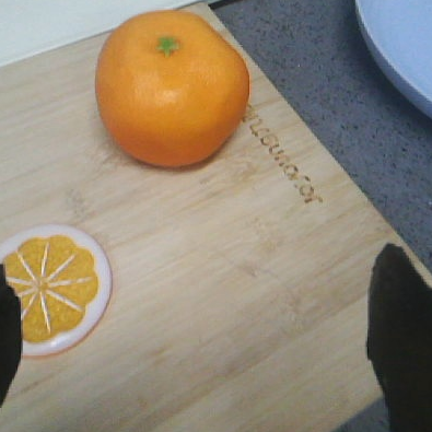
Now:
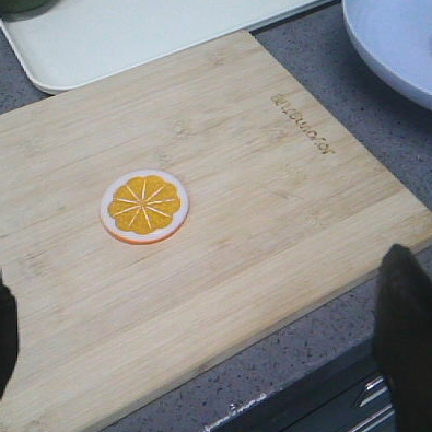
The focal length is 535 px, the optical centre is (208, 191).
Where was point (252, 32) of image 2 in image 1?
[212, 5]
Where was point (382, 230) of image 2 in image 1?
hidden
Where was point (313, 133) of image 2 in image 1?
[293, 169]
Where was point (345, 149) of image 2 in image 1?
[336, 195]
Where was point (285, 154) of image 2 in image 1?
[254, 202]
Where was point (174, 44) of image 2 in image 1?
[105, 16]
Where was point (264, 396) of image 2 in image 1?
out of view
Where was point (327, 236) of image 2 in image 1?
[311, 341]
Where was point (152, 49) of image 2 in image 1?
[74, 23]
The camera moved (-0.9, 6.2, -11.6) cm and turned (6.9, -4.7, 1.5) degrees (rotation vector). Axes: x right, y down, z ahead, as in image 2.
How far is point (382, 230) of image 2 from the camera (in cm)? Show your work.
In image 1: hidden, so can't triangulate
Estimated depth: about 33.5 cm
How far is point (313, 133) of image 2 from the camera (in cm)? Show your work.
In image 1: (293, 169)
Lens distortion: small
Without the rotation = (293, 169) rotated by (-6.9, 4.7, -1.5) degrees = (339, 231)
Parallax in y = 231 - 133 = 98 px
Pixels from centre = 231 - 191 = 40 px
Depth = (focal length * move down - pixels from centre * move ahead) / parallax = (535 * 6.2 - 40 * (-11.6)) / 98 = (3317 - (-464)) / 98 = 3781 / 98 = 38.6 cm
